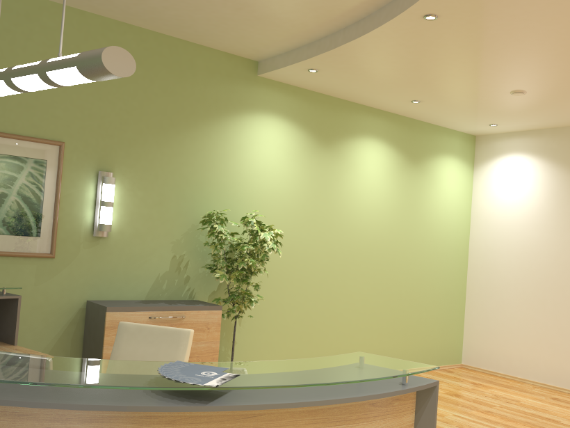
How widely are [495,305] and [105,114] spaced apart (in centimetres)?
578

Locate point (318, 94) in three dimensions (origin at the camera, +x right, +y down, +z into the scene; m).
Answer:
(0.38, -1.37, 7.09)

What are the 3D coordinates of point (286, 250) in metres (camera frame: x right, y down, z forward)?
(0.01, 0.41, 6.83)

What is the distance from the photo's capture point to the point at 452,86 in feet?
21.0

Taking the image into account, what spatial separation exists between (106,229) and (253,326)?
199cm

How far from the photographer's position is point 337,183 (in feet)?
23.9

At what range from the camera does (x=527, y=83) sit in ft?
19.9

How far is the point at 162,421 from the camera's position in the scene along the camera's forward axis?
200cm

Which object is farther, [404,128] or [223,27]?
[404,128]

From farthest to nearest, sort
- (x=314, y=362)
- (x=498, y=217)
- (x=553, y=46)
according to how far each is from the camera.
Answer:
1. (x=498, y=217)
2. (x=553, y=46)
3. (x=314, y=362)

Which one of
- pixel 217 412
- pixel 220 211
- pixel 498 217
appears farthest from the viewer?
pixel 498 217

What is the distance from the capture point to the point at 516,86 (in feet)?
20.4

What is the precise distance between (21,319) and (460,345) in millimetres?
6033

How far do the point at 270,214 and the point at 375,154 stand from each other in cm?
178

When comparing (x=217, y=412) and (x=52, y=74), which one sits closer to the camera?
(x=217, y=412)

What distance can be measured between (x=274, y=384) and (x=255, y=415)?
5.3 inches

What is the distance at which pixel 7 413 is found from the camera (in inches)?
76.9

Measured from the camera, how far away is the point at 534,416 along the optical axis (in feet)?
20.7

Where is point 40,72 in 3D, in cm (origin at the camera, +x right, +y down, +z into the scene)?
(-109, -64, 279)

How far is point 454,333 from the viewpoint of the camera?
869cm

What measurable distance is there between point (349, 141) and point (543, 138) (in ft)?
8.95

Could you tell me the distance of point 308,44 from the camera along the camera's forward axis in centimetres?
586
